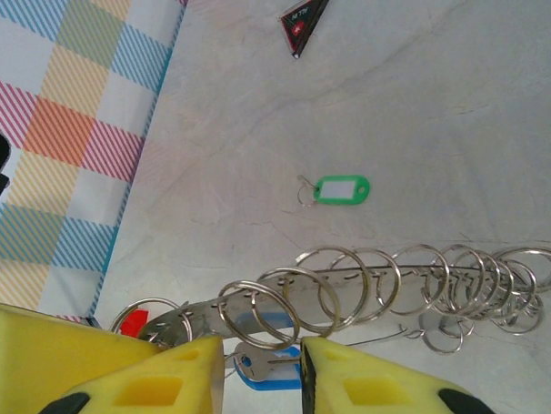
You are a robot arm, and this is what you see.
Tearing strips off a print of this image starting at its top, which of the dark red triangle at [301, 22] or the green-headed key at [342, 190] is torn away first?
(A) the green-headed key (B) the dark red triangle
(B)

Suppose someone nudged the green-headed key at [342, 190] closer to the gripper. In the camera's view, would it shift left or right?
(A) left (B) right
(A)

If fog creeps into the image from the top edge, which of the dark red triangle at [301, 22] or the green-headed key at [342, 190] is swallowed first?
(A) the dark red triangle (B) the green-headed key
(A)

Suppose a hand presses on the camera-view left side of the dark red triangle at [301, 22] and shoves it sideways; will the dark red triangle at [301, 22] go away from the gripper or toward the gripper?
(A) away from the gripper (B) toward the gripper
(A)

